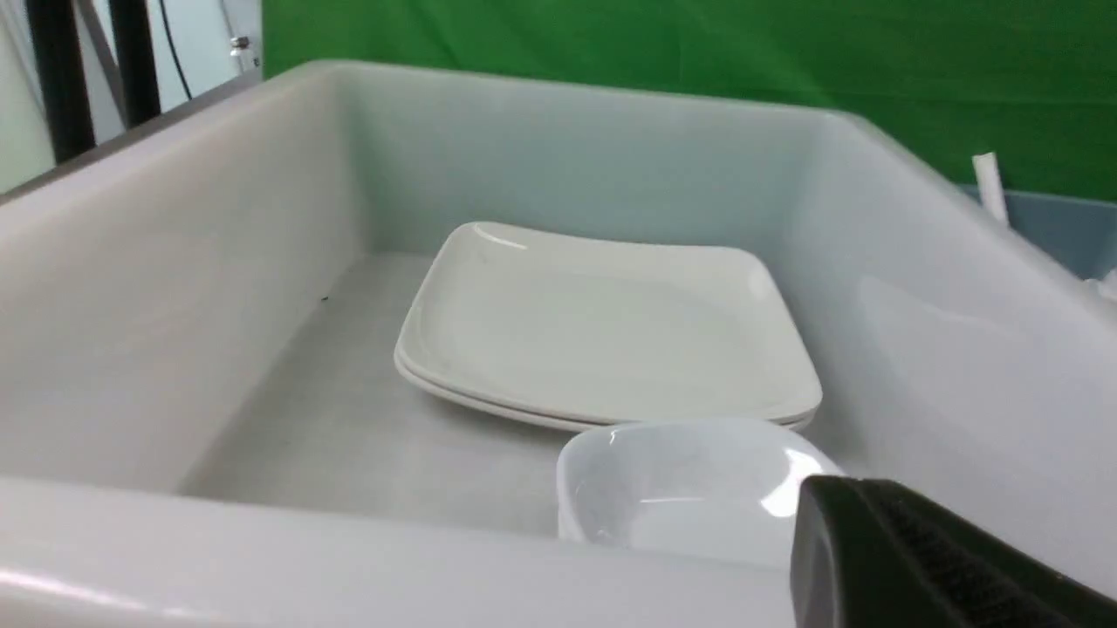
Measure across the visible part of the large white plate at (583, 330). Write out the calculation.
True size: about 23.8 cm
Edge pixels: (411, 309), (804, 350)
Apparent size = sqrt((804 - 411)^2 + (350 - 309)^2) = 395 px
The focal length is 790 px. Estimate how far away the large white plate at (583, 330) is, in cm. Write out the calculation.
Distance from the camera = focal length * true size / apparent size = 790 * 23.8 / 395 = 47.6 cm
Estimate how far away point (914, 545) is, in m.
0.096
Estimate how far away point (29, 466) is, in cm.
26.6
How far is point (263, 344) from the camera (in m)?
0.447
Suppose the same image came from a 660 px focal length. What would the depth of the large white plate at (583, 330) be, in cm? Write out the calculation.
Distance from the camera = focal length * true size / apparent size = 660 * 23.8 / 395 = 39.8 cm
